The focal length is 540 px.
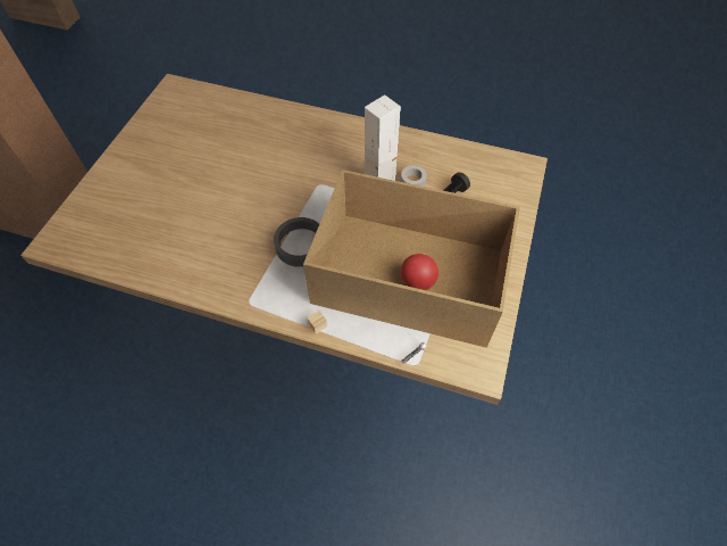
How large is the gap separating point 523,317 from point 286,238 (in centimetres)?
102.1

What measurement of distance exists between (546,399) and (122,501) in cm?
121.8

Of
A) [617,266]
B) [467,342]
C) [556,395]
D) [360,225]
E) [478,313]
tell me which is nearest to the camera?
[478,313]

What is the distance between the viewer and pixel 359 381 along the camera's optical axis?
1630 millimetres

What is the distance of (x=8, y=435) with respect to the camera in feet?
5.068

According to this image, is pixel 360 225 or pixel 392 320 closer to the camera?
pixel 392 320

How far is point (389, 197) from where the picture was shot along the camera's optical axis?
0.937 m

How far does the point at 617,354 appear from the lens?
1678 mm

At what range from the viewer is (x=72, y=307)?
176.8 cm

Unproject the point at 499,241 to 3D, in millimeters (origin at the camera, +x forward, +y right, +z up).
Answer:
(953, 238, 55)

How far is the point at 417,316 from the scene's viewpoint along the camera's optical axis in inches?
33.50

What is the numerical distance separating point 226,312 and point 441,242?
1.298 feet

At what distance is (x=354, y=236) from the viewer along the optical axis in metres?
0.989

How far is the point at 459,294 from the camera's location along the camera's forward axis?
36.34 inches

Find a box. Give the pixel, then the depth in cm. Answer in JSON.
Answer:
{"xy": [382, 138], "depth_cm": 91.3}

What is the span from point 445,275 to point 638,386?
40.06 inches

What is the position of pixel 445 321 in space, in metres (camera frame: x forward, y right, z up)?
(0.838, 0.127, -0.075)

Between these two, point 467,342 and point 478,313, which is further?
point 467,342
